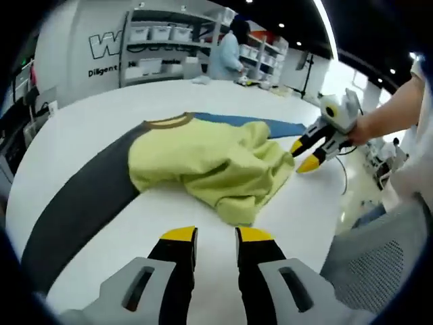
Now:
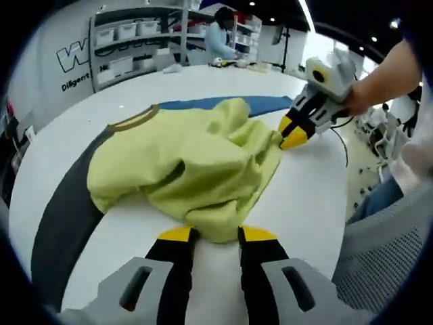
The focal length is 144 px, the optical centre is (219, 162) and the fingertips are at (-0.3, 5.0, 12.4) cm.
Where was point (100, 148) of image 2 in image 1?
[138, 139]
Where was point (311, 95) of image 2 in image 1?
[322, 125]
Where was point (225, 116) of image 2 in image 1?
[251, 136]
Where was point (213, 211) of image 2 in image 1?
[238, 200]
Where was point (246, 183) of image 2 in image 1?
[262, 187]
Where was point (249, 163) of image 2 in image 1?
[267, 172]
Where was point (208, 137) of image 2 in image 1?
[237, 149]
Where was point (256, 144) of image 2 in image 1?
[272, 160]
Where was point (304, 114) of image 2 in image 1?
[313, 140]
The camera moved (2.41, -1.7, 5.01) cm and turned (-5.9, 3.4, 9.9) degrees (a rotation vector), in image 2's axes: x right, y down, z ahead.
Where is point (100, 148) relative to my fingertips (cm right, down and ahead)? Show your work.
Same point in image 1: (138, 139)
Lens distortion: too large to triangulate
Depth ~ 18.2 cm
Right of the camera ~ -20.3 cm
Down from the camera ~ -2.3 cm
From the fingertips = (right, down, depth) - fingertips = (-20.3, -2.3, 18.2) - (-0.3, 5.0, 12.4) = (-20.0, -7.3, 5.8) cm
Between the fingers? no
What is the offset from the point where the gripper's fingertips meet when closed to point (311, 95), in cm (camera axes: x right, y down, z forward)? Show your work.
Same point in image 1: (322, 125)
Lens distortion: too large to triangulate
Depth ~ 19.5 cm
Right of the camera ~ 16.2 cm
Down from the camera ~ -11.8 cm
From the fingertips = (right, down, depth) - fingertips = (16.2, -11.8, 19.5) - (-0.3, 5.0, 12.4) = (16.5, -16.8, 7.1) cm
Between the fingers? no
